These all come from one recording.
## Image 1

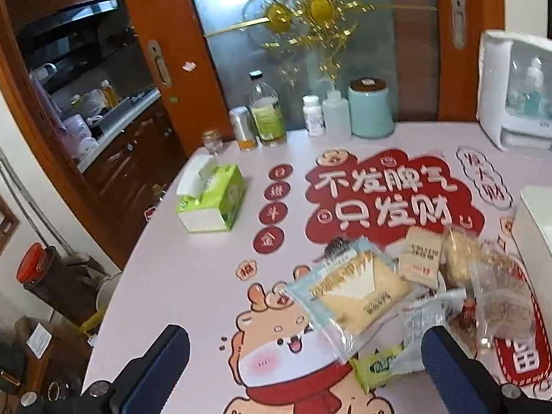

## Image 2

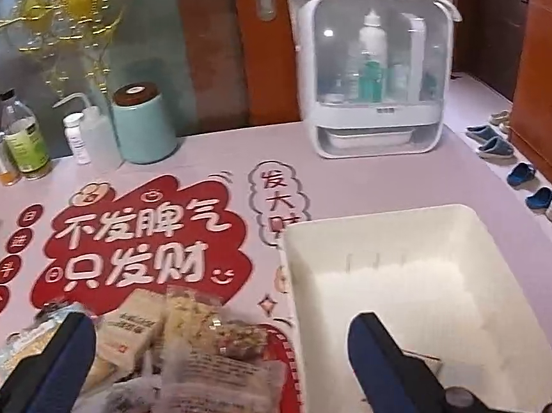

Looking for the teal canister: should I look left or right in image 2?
left
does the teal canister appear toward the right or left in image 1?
right
